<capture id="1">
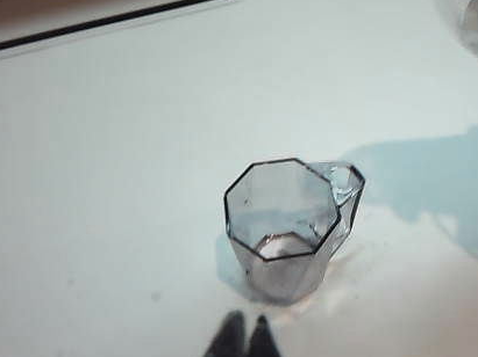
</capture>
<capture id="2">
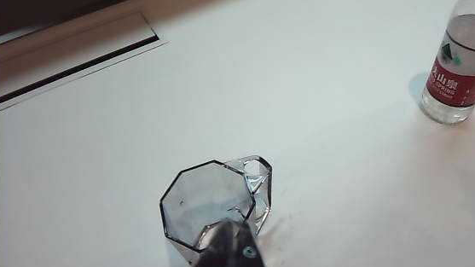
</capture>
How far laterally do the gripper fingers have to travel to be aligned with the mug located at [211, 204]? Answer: The left/right gap between the gripper fingers and the mug located at [211, 204] measures 5.6 cm to the left.
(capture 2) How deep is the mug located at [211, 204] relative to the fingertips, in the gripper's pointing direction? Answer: Projected onto the approach axis, the distance from the fingertips to the mug located at [211, 204] comes to 21.9 cm.
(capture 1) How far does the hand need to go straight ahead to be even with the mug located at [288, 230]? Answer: Counting only the direction the gripper points, the mug located at [288, 230] is ahead of the jaw tips by 27.6 cm.
